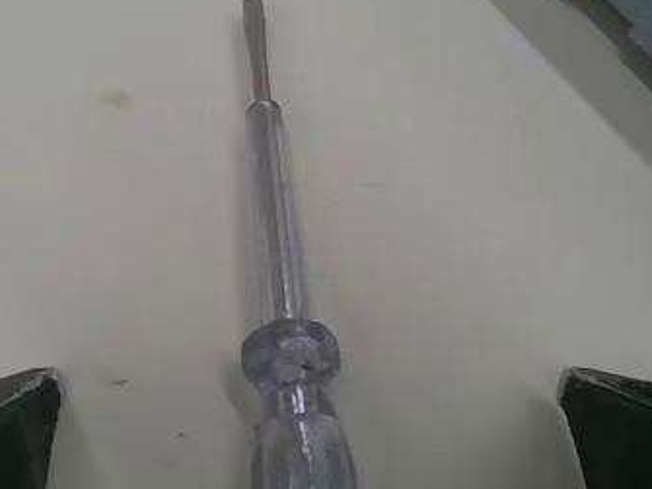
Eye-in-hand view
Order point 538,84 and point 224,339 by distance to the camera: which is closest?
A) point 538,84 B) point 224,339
B
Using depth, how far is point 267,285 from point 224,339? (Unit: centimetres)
1.0 cm
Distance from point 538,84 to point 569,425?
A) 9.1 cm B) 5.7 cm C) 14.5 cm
B
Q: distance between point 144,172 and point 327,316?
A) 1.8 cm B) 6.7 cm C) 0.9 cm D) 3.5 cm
D
